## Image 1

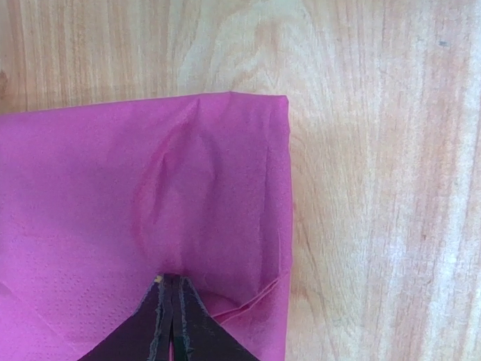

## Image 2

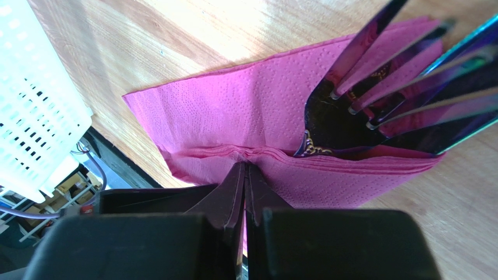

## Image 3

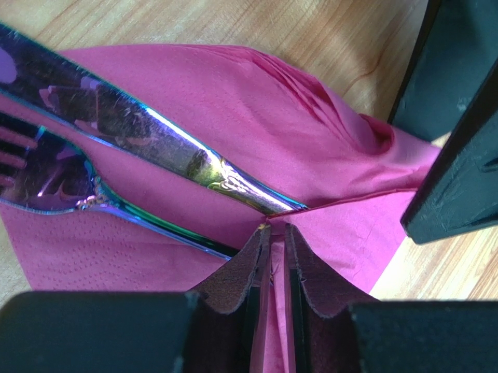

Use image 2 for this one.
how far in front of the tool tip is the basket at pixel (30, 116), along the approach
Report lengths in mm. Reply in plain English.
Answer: The fingertips would draw even with the basket at pixel (30, 116) after a forward move of 79mm.
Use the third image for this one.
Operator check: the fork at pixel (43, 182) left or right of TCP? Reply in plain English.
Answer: Aligning the TCP with the fork at pixel (43, 182) requires a shift to the left.
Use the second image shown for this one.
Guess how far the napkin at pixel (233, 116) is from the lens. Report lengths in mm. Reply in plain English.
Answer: Along the camera's viewing axis, the napkin at pixel (233, 116) is 123mm out.
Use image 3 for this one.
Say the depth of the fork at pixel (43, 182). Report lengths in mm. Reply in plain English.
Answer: Seen from the camera, the fork at pixel (43, 182) lies at a depth of 109mm.
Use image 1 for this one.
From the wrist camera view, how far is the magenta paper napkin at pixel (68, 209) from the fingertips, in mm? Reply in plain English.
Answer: The separation between the fingertips and the magenta paper napkin at pixel (68, 209) measures 44mm.
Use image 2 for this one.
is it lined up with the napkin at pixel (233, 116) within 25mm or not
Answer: no
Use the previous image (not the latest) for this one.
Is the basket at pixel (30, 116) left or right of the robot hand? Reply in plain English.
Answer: Compared with the jaws, the basket at pixel (30, 116) is off to the left.
